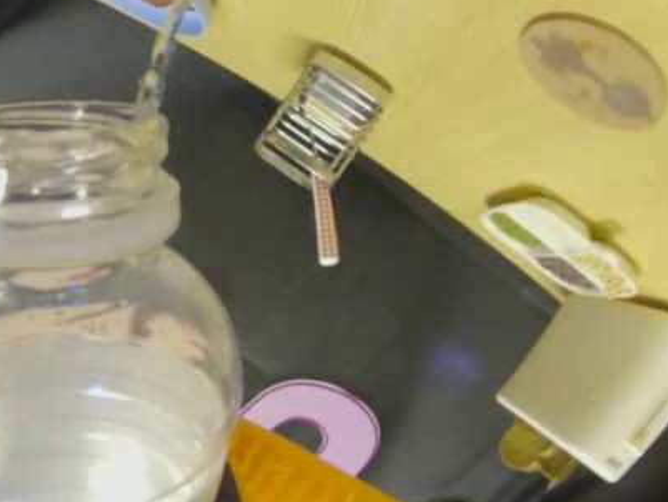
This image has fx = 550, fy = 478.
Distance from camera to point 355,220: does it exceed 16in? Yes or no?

Yes

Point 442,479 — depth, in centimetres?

84.3

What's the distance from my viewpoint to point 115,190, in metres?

0.077

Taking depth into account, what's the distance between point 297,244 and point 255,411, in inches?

11.3

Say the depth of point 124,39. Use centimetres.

74.1

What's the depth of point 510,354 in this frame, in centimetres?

84.3

